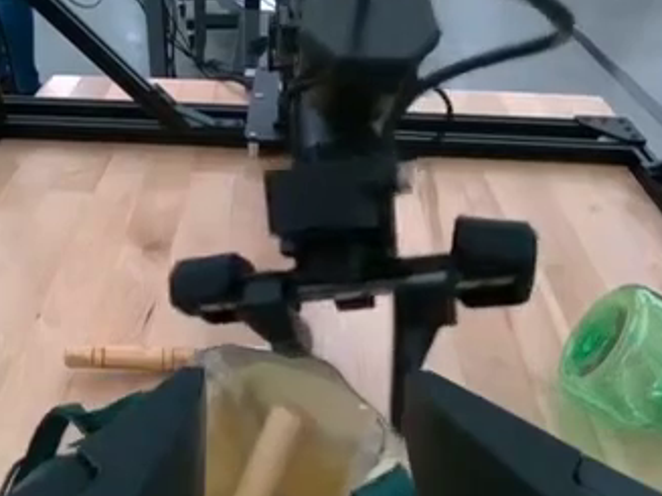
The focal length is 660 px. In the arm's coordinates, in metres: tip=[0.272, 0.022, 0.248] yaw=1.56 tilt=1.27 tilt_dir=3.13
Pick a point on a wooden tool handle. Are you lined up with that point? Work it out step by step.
Wooden tool handle: pixel (114, 355)
Spot straight below the gripper: below the picture
Offset right in the picture ≈ -0.110 m
Offset up in the picture ≈ 0.262 m
Picture right, in the arm's axes = (cos(yaw), sin(yaw)) = (cos(1.56), sin(1.56)) = (0.011, 1.000)
Picture up, in the arm's axes = (-sin(yaw), cos(yaw)) = (-1.000, 0.011)
Move = offset right × picture right + offset up × picture up = -0.110 × (0.011, 1.000) + 0.262 × (-1.000, 0.011) = (-0.263, -0.107) m
Goal = tip + move = (0.272, 0.022) + (-0.263, -0.107) = (0.009, -0.085) m
Distance to move = √((-0.263)² + (-0.107)²) = 0.284 m
Lined up (within 0.02 m)? 0.284 ≥ 0.02, so no
